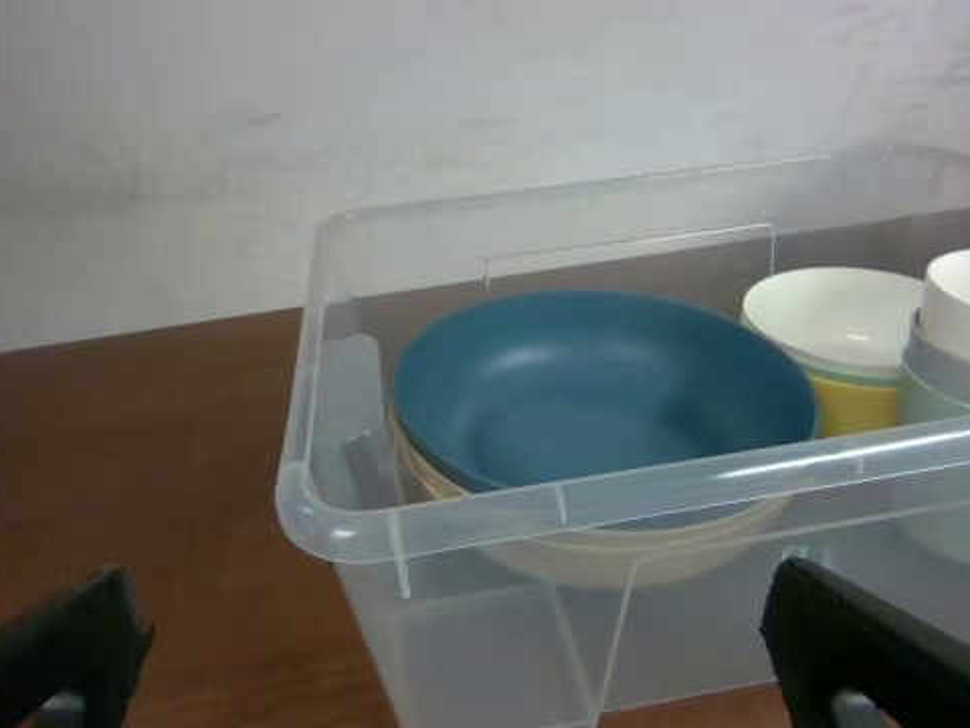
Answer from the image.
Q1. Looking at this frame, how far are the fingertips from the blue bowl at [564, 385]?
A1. Roughly 30.8 cm

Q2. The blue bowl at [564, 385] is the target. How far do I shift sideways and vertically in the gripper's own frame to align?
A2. 6.2 cm to the right; 11.3 cm down

